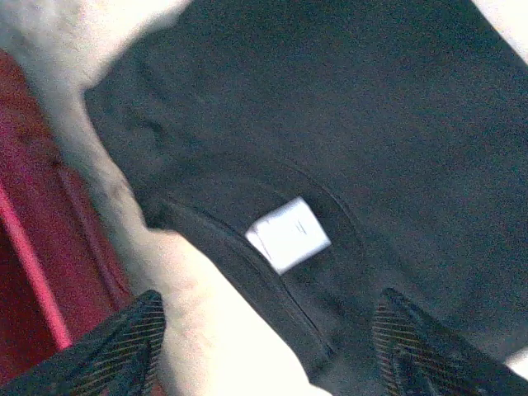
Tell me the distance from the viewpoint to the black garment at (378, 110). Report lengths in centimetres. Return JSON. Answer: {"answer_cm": 20.8}
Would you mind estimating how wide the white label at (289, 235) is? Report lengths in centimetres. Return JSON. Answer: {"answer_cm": 4.4}
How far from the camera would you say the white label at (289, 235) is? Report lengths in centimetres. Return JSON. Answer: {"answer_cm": 22.0}
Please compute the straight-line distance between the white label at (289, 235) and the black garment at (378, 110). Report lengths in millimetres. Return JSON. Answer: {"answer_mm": 100}
